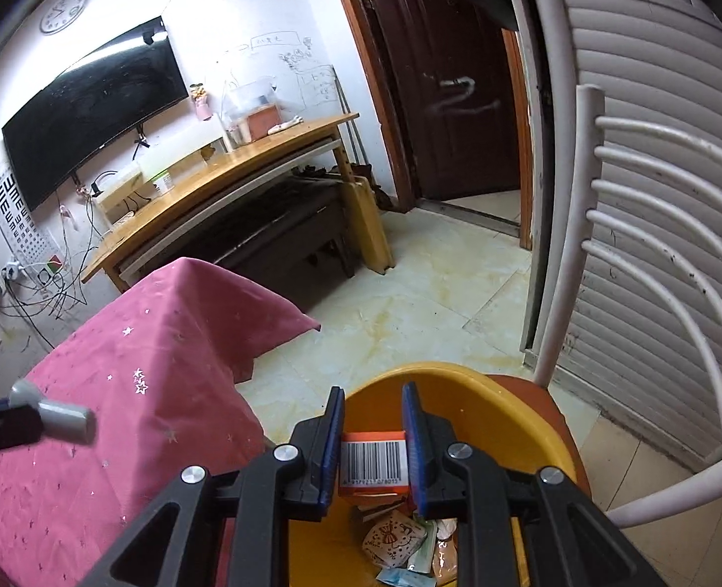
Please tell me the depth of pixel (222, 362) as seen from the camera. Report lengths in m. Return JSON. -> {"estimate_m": 0.338}
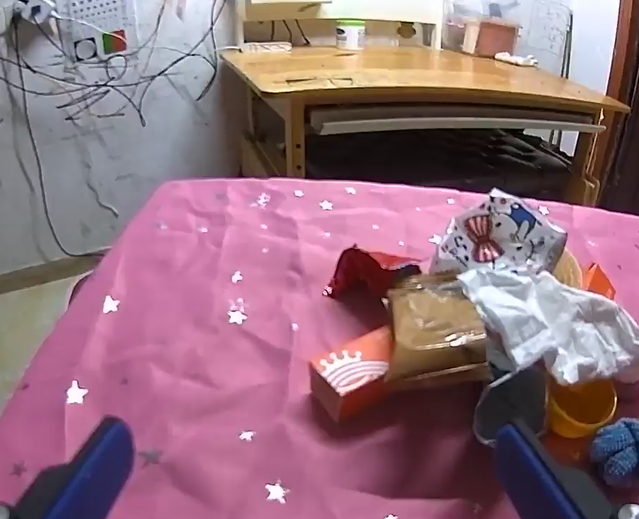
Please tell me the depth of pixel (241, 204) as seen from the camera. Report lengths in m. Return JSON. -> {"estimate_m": 0.357}
